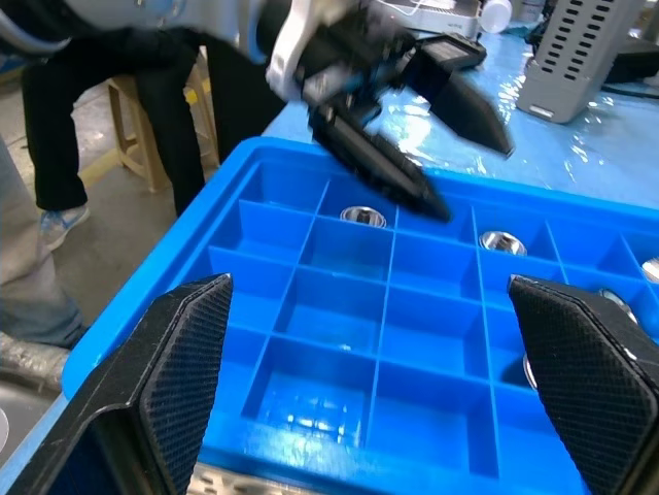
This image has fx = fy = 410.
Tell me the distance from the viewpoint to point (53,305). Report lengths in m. 0.888
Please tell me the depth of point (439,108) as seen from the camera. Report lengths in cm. 23.2
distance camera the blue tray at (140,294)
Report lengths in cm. 18.6
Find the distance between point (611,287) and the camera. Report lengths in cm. 24.9
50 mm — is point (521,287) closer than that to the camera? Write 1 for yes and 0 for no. 0
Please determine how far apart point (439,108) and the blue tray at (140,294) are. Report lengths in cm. 18.8
